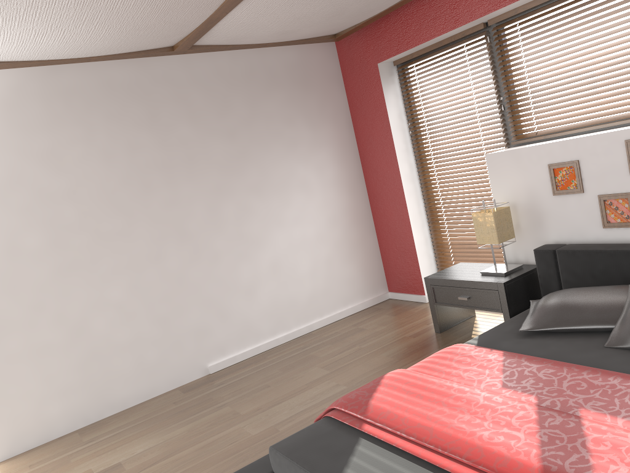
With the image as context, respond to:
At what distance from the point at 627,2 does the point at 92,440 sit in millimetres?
4146

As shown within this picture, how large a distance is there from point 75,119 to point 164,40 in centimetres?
87

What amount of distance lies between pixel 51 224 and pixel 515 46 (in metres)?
3.39

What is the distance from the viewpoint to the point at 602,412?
1881mm

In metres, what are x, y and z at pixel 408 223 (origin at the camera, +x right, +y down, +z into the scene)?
(0.82, -0.11, 4.77)

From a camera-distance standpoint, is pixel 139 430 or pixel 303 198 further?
pixel 303 198

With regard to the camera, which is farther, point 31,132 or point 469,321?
point 469,321

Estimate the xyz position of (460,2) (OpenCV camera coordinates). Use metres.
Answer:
(1.00, -1.61, 3.76)

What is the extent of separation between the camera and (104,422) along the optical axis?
376cm

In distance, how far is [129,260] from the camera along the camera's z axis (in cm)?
395

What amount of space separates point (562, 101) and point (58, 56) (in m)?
3.16

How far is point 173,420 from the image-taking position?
3.51 m

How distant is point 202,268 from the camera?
424cm

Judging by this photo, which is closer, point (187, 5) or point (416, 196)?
point (187, 5)

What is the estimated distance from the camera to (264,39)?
13.0ft

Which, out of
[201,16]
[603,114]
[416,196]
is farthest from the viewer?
[416,196]

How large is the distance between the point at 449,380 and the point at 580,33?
2.40 meters

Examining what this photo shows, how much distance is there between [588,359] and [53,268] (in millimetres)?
3242

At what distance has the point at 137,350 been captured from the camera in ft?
13.0

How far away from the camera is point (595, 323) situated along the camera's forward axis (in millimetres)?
2584

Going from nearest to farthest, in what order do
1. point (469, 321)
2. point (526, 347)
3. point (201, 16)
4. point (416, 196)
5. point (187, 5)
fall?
point (526, 347) < point (187, 5) < point (201, 16) < point (469, 321) < point (416, 196)

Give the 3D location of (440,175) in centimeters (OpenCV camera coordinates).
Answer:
(105, -51, 455)

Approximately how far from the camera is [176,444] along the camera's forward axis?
3.17 meters
